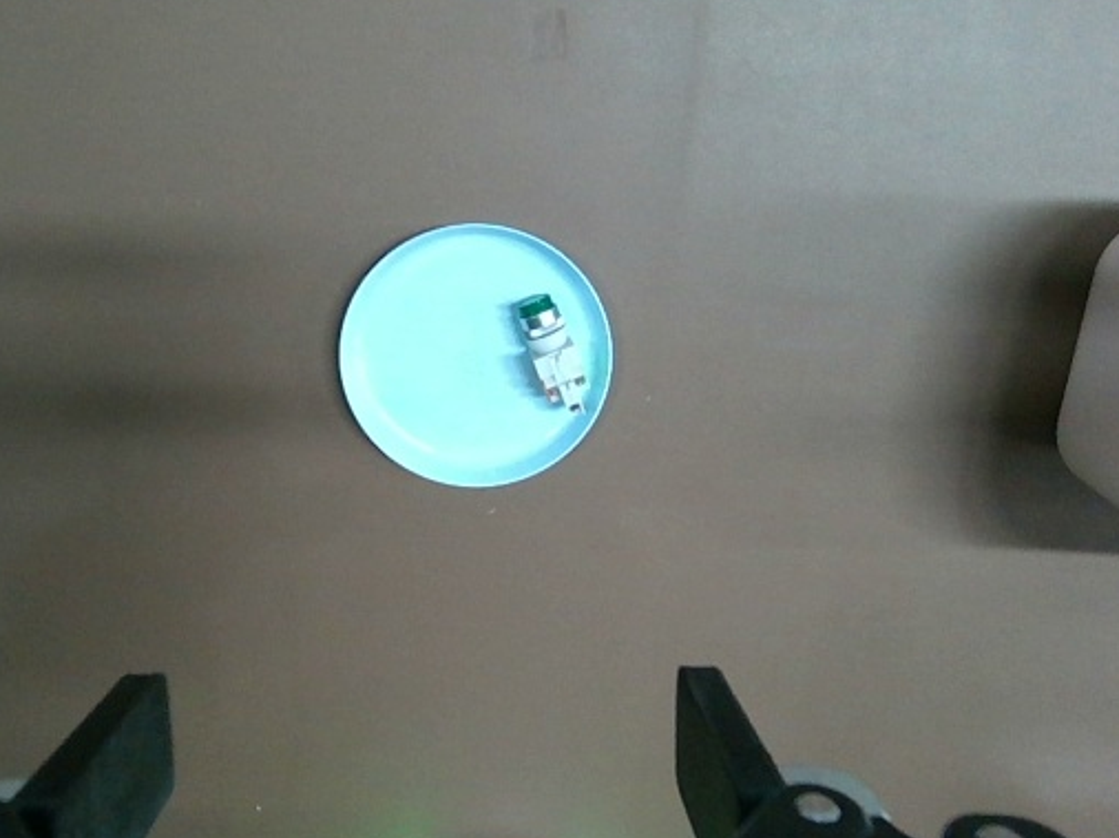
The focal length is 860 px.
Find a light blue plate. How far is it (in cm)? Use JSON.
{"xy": [438, 376], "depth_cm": 59.7}
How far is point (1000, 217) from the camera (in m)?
0.570
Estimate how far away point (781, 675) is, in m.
0.665
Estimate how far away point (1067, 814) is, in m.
0.700
